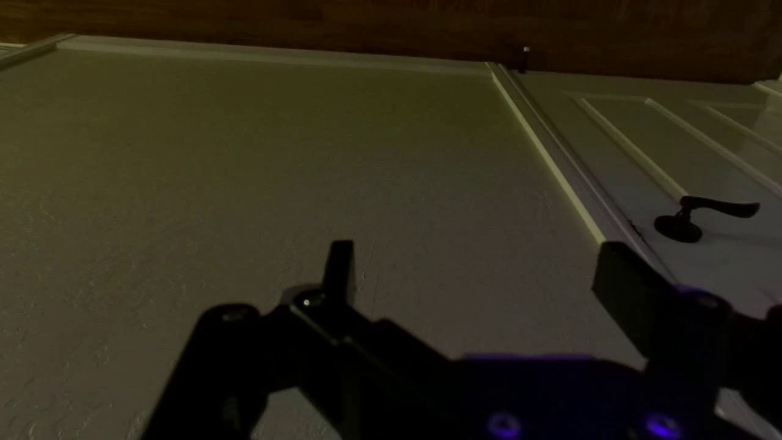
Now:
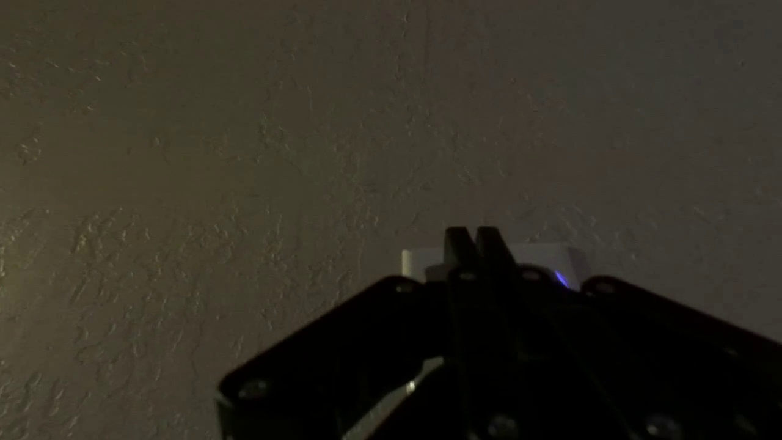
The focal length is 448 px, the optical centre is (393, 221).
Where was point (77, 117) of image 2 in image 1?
[135, 334]
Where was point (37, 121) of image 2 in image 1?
[107, 335]
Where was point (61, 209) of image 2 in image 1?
[119, 406]
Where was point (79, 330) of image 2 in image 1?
out of view
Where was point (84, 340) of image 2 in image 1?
out of view
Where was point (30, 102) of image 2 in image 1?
[103, 318]
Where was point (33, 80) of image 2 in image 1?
[107, 301]
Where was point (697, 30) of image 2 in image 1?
[545, 306]
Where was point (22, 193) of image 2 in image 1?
[94, 391]
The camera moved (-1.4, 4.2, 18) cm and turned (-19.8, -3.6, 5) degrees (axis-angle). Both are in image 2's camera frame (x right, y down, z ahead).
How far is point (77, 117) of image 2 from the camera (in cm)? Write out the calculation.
In image 1: (135, 334)
Lens distortion: small
Corrected for the turn = (135, 334) rotated by (19.8, 3.6, -5) degrees = (182, 195)
Parallax in x = 182 − 77 = 105 px
Pixels from centre = 182 − 393 = -211 px
Depth = (focal length × move right − pixels from centre × move ahead) ÷ parallax = (448 × (-1.4) − (-211) × 18) ÷ 105 = (-627.2 − (-3798)) ÷ 105 = 3170.8 ÷ 105 = 30.2 cm
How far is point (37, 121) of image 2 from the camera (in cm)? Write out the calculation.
In image 1: (107, 335)
Lens distortion: small
Corrected for the turn = (107, 335) rotated by (19.8, 3.6, -5) degrees = (158, 198)
Parallax in x = 158 − 37 = 121 px
Pixels from centre = 158 − 393 = -235 px
Depth = (focal length × move right − pixels from centre × move ahead) ÷ parallax = (448 × (-1.4) − (-235) × 18) ÷ 121 = (-627.2 − (-4230)) ÷ 121 = 3602.8 ÷ 121 = 29.8 cm
